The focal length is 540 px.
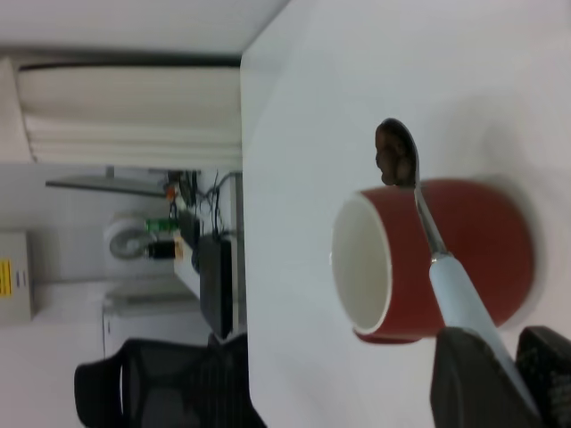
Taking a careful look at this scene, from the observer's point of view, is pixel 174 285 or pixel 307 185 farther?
pixel 174 285

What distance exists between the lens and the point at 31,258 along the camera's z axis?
256.7 cm

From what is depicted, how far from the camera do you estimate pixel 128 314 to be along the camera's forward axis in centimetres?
274.9

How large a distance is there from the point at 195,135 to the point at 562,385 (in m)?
0.81

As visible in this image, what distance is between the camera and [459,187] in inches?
11.61

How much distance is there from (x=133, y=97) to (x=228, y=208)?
0.54m

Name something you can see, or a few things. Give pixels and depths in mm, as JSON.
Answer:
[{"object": "red cup", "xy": [465, 249], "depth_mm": 272}, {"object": "blue spoon", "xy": [455, 289], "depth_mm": 137}]

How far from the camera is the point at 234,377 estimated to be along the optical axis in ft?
7.33

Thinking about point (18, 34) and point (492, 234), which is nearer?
point (492, 234)

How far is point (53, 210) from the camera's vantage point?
2570 mm

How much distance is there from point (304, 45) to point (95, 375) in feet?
5.80

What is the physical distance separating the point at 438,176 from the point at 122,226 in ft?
7.96

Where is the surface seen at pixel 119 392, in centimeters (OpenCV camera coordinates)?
(-61.2, 66.4, 208.7)

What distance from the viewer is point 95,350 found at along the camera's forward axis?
2.71 m

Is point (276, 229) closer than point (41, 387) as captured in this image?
Yes

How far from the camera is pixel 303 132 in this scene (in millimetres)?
618

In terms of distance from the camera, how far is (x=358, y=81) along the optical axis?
1.580 ft

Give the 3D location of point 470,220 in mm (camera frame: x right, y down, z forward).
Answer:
(97, 1, 279)
